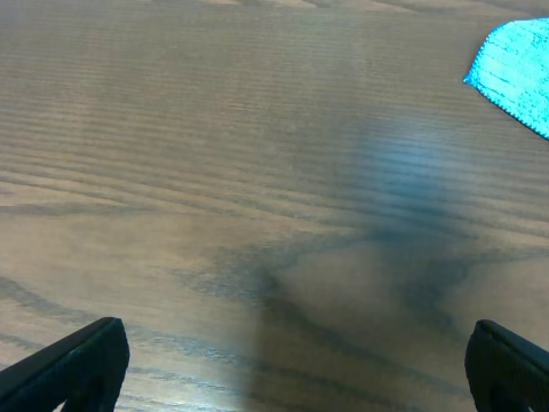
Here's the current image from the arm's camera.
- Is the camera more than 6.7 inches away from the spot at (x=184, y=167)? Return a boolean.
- true
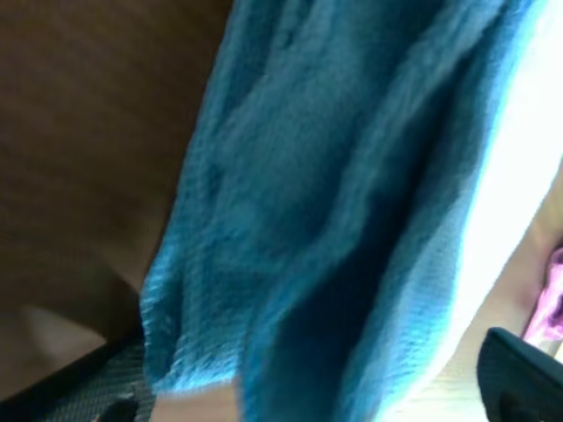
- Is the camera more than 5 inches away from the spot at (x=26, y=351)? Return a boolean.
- false
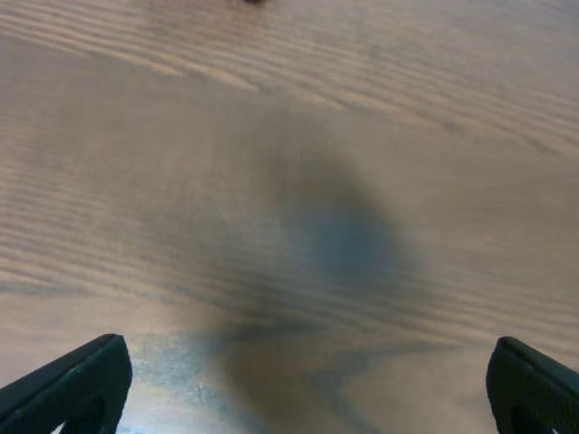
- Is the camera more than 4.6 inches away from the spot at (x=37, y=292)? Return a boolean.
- true
